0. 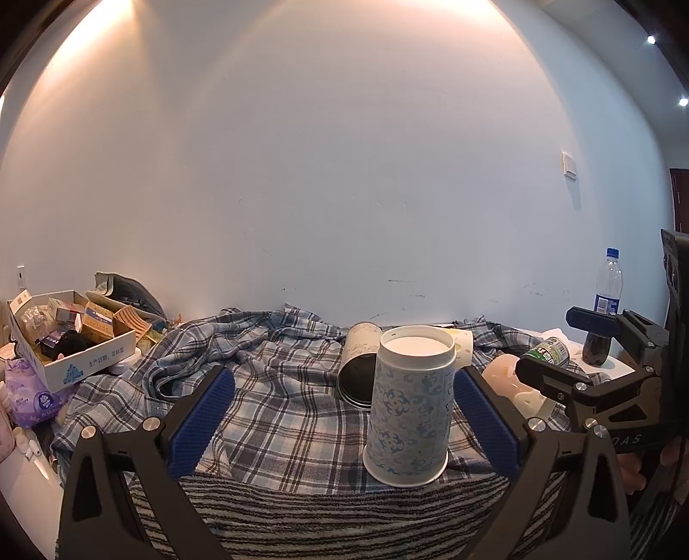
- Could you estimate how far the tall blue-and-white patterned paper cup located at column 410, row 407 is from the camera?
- Around 7.0 in.
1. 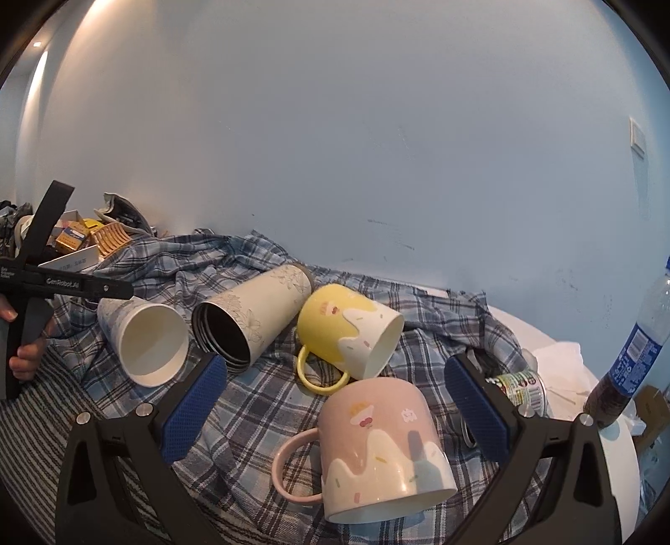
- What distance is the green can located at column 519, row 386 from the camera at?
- Around 6.5 in.
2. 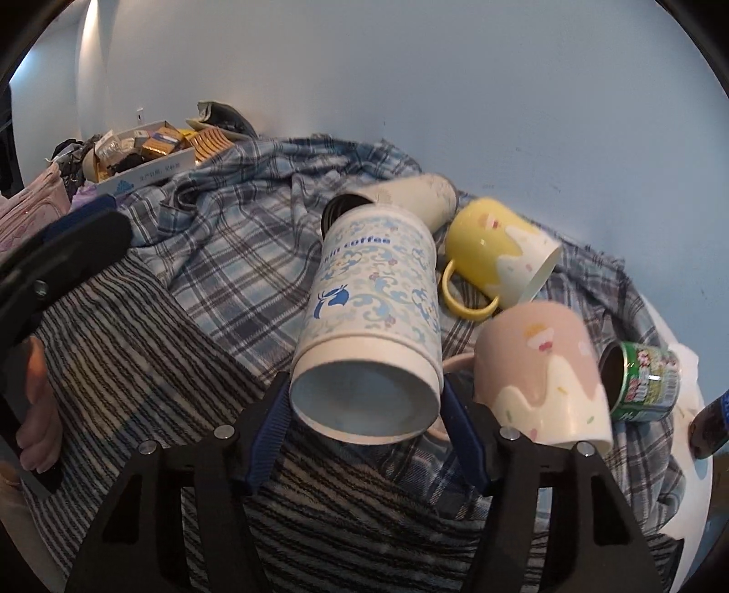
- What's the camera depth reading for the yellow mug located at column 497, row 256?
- Around 8.3 in.
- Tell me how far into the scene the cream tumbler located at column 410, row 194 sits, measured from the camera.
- Around 9.4 in.
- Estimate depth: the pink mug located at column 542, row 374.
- Around 4.4 in.
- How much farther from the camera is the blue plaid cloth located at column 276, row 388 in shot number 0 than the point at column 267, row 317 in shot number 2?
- 5.1 in.
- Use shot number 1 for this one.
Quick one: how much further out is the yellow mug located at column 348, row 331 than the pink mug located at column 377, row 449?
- Around 4.7 in.
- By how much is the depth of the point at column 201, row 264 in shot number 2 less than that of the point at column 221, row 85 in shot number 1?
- 5.4 in.
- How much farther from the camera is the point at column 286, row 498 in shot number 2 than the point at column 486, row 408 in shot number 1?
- 1.5 in.
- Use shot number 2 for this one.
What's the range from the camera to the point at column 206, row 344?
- Around 7.1 in.
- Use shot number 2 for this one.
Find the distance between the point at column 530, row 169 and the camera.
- Around 14.5 in.
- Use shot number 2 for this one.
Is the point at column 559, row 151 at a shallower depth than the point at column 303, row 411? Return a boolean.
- False
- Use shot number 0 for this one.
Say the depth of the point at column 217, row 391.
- Around 3.7 in.
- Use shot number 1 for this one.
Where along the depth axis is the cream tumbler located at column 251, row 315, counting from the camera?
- Around 9.4 in.
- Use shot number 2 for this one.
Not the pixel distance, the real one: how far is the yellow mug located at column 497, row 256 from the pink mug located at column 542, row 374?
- Around 5.0 in.
